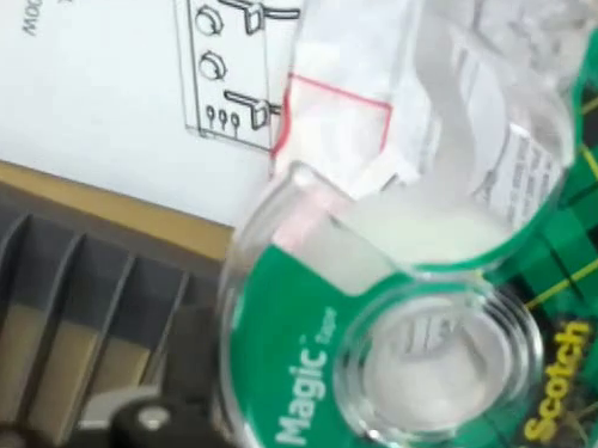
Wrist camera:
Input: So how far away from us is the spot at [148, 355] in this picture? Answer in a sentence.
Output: The camera is 27.2 cm from the spot at [148, 355].
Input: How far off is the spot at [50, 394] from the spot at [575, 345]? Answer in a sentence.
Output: My estimate is 17.9 cm.
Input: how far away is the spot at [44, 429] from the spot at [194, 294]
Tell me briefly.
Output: Straight line: 7.3 cm.
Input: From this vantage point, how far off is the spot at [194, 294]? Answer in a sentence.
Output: That's 26.3 cm.
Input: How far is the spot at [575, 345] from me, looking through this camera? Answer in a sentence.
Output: It's 16.1 cm away.
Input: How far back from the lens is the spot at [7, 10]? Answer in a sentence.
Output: It's 24.9 cm away.
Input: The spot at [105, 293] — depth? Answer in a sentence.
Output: Its depth is about 26.4 cm.
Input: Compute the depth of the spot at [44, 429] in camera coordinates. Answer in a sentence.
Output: Its depth is about 28.3 cm.
